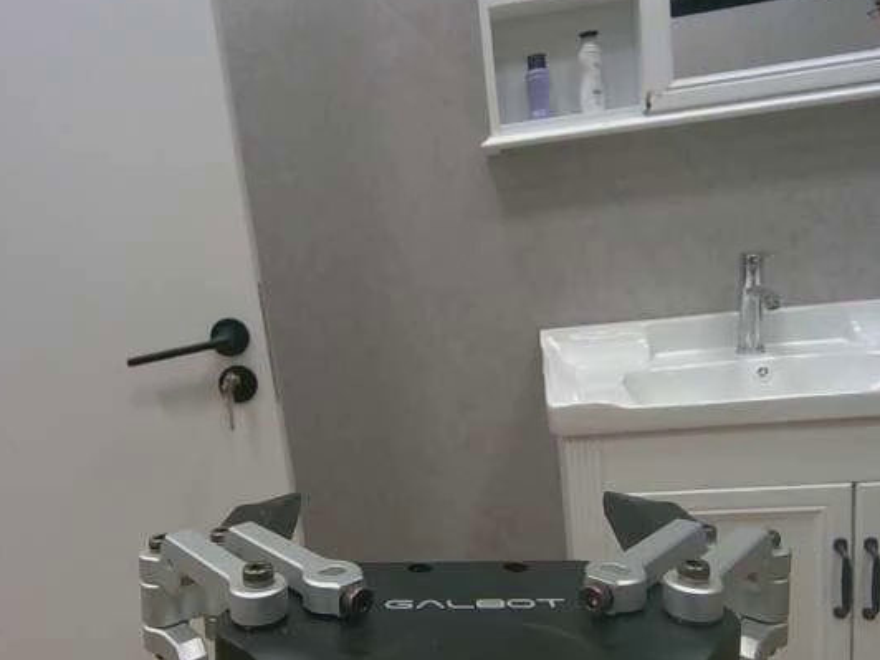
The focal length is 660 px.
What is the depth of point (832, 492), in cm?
86.8
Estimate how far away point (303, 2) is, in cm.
122.8
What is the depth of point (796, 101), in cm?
106.5
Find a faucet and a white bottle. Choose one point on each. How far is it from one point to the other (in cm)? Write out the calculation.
Faucet: pixel (760, 298), depth: about 117.7 cm
White bottle: pixel (591, 95), depth: about 117.2 cm
Gap in the image plane: about 47.8 cm
Depth gap = 117.7 - 117.2 = 0.5 cm
Straight-line distance = sqrt(gap in the image plane^2 + depth gap^2) = sqrt(47.8^2 + 0.5^2) = 47.8 cm
